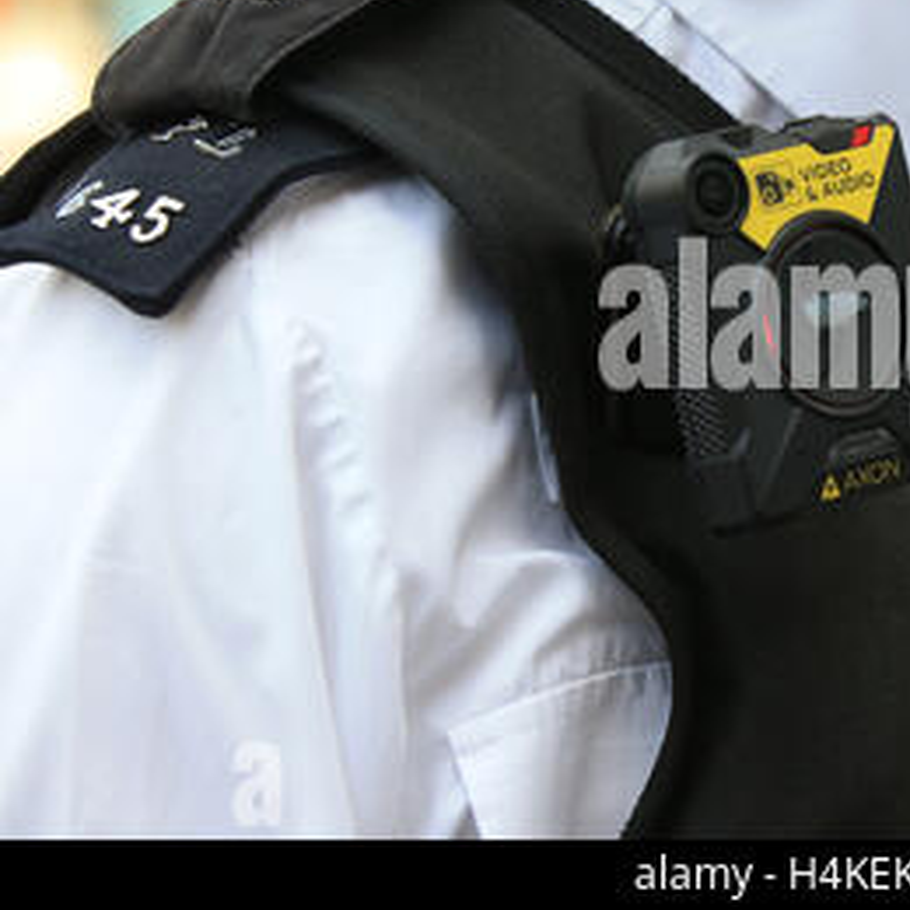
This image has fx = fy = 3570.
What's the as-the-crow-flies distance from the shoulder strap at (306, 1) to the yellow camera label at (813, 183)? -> Roughly 4.9 in.
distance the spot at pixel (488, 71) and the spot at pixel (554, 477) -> Roughly 3.8 in.
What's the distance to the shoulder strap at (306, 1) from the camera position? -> Roughly 31.9 in.
